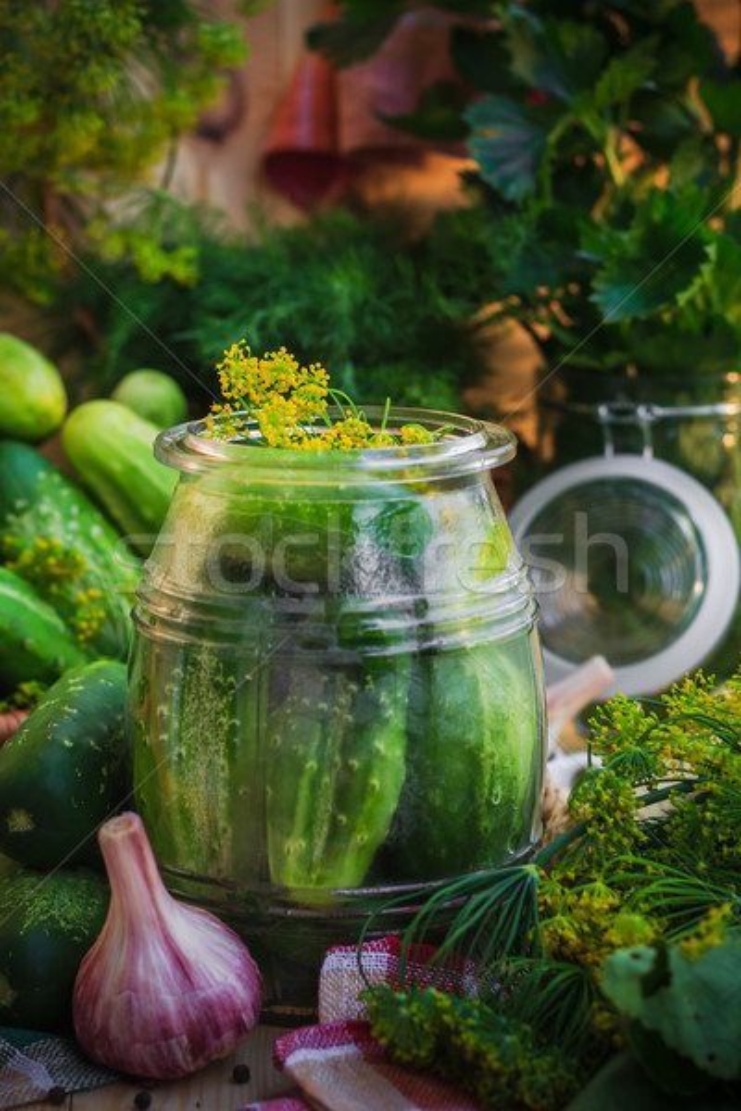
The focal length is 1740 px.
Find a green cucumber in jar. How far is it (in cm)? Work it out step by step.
Position in the image: (469, 761)
Endpoints: (445, 876), (493, 645)
Apparent span = √((493 - 445)² + (876 - 645)²) = 236 px
Physical span ≈ 6.1 cm
Distance = focal length · physical span / apparent span = 1740 · 6.1 / 236 = 45.0 cm
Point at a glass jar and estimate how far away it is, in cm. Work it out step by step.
Position in the image: (336, 682)
Endpoints: (297, 1004), (369, 410)
Apparent span = √((369 - 297)² + (1004 - 410)²) = 598 px
Physical span ≈ 15.4 cm
Distance = focal length · physical span / apparent span = 1740 · 15.4 / 598 = 44.8 cm
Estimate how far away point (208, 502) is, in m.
0.459
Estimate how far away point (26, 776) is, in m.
0.478
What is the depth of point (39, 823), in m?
0.475
